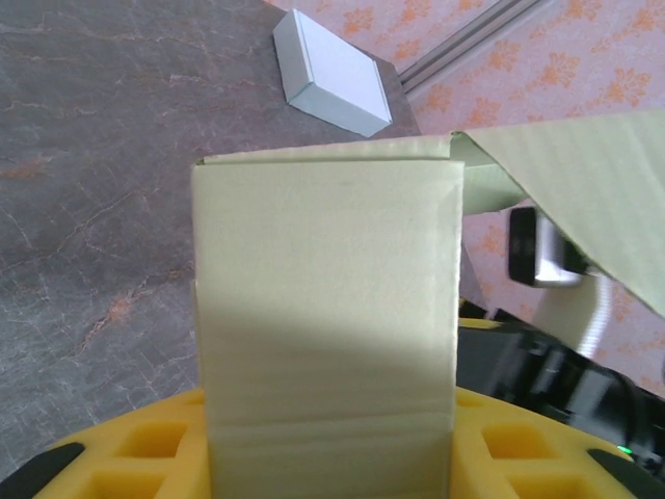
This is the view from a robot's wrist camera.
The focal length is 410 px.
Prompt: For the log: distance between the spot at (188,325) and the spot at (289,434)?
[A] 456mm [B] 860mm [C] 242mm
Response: C

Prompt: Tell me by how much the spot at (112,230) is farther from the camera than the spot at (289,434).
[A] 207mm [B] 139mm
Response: A

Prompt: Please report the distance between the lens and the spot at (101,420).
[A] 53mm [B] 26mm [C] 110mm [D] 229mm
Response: D

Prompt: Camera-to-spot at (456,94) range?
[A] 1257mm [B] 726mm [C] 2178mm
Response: B

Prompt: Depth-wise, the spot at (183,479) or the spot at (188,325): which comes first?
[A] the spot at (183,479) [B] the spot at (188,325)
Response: A

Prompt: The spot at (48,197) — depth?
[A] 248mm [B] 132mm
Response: A

